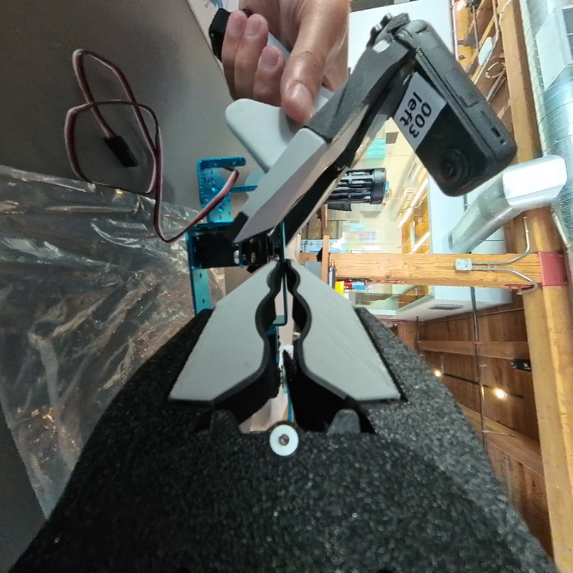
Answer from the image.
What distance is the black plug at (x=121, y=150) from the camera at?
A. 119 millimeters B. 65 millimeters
A
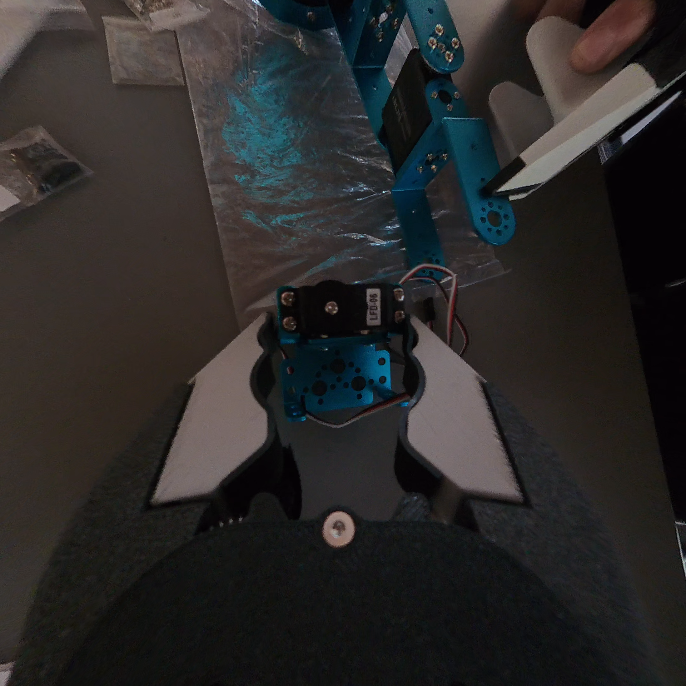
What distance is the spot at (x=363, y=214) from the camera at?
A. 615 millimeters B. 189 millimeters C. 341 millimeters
B
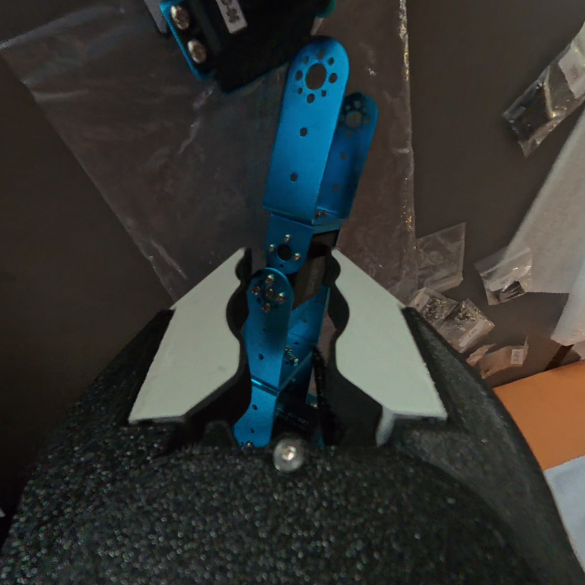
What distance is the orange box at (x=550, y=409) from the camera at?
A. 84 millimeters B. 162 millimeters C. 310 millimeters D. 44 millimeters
C
